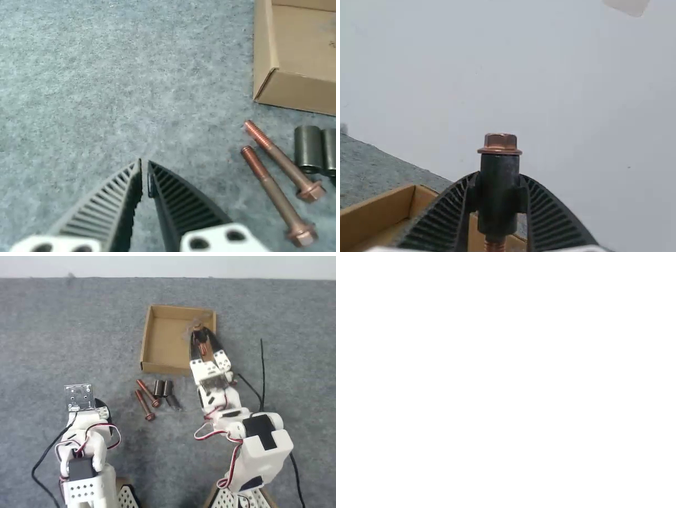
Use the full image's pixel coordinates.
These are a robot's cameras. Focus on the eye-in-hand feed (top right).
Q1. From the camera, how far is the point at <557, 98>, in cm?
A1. 40 cm

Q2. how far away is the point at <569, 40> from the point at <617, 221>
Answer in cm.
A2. 29 cm

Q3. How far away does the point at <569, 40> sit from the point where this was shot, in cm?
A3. 39 cm

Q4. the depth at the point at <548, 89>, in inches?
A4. 16 in

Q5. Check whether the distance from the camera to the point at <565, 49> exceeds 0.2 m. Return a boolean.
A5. true

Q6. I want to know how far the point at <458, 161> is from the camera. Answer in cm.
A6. 44 cm

